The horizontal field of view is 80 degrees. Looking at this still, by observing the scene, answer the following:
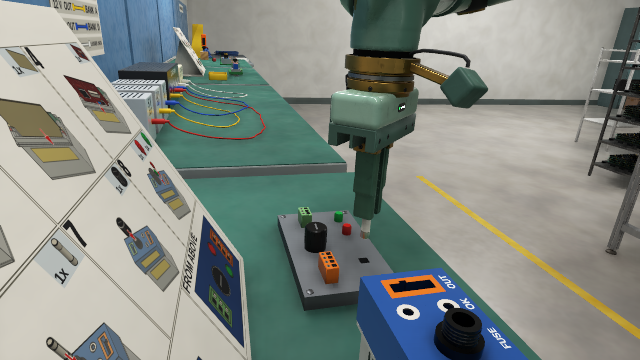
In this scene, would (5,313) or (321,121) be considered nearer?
(5,313)

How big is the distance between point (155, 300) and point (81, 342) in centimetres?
6.9

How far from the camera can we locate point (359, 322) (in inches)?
9.99

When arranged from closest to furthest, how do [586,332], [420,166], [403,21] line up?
[403,21]
[586,332]
[420,166]

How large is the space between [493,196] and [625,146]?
1350mm

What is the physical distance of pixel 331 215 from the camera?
543mm

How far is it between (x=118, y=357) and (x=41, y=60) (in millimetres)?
201

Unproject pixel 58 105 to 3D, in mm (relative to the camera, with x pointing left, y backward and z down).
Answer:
(165, -242, -47)

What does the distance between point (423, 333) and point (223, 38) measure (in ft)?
20.963

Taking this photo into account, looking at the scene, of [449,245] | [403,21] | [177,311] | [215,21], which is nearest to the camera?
[177,311]

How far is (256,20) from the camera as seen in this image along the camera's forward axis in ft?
19.638

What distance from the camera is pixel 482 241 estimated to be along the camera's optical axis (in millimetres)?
2289

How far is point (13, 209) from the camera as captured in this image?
0.527 feet

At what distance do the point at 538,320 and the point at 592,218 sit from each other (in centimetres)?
144.5

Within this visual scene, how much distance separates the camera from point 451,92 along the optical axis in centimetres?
30.7

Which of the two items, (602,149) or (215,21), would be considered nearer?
(602,149)

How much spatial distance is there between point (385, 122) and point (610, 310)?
199.1 cm

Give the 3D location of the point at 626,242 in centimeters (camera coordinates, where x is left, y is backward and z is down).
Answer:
(-189.2, -236.1, 38.6)

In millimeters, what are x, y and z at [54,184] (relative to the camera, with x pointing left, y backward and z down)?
(136, -195, 2)

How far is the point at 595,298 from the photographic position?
1.814 meters

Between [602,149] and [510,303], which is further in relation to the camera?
[602,149]

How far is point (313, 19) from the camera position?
243.54 inches

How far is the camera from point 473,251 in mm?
2174
